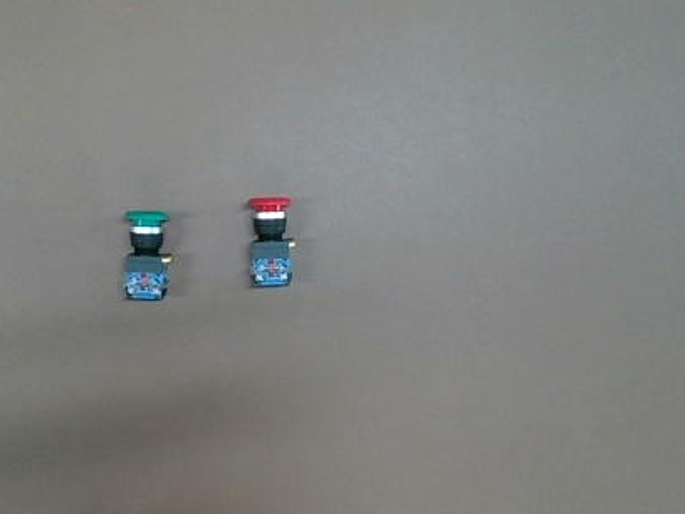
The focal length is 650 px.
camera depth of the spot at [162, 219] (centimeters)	56.8
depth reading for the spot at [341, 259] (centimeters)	60.8
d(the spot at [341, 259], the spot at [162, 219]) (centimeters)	16.7
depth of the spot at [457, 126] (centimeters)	60.9
